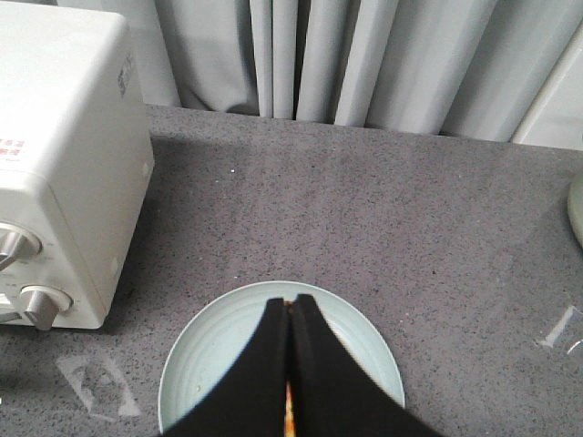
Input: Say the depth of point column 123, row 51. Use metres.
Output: 0.381 metres
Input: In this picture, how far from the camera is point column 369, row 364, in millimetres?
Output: 405 millimetres
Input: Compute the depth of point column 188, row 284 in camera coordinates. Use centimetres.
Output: 45.1 centimetres
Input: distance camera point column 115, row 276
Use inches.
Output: 15.6 inches
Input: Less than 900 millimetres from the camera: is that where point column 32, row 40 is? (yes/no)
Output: yes
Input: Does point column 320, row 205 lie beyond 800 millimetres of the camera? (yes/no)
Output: no
